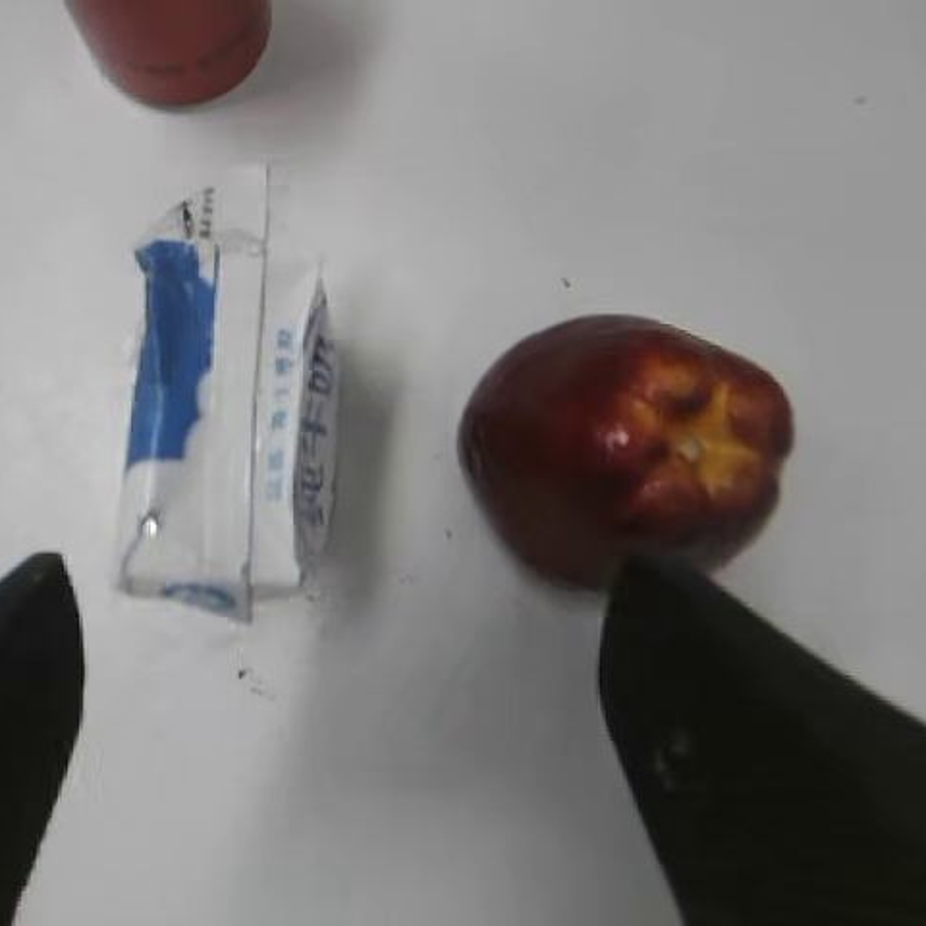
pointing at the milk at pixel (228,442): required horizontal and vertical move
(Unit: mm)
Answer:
To line the gripper up with the milk at pixel (228,442), it should move 18 mm to the left and 8 mm up.
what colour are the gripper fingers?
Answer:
the gripper fingers are black.
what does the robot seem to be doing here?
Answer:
it looks like the gripper is reaching in to pick up something from the white surface.
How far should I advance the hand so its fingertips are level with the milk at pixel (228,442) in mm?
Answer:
The gripper's remaining advance to be level with the milk at pixel (228,442) is 38 mm.
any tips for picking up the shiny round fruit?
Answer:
grip it gently around its widest part, since it's smooth and could roll or slip.
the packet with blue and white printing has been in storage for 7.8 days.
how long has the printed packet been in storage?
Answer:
7.8 days
